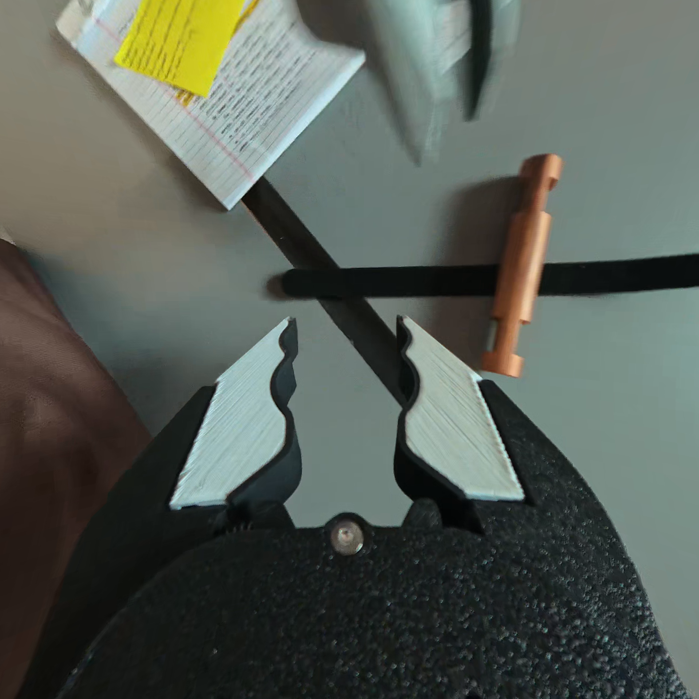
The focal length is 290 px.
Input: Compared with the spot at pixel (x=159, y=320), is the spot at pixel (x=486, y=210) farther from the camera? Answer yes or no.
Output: no
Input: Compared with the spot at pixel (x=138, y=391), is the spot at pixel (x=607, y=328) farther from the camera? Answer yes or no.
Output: no
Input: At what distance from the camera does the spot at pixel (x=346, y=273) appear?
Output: 0.188 meters
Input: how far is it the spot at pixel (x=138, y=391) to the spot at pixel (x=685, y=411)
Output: 0.336 meters
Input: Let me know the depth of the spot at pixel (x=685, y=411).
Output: 0.159 meters
